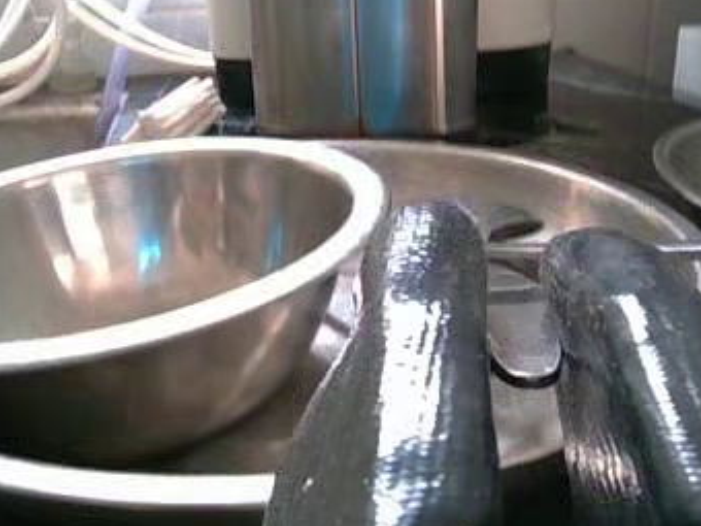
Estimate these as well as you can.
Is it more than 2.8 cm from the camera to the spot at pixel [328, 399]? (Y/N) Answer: Y
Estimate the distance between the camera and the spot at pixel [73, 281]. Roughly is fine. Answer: 21 cm
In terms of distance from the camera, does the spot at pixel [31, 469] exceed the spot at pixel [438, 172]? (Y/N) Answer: N
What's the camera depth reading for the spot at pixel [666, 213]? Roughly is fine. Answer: 21 cm
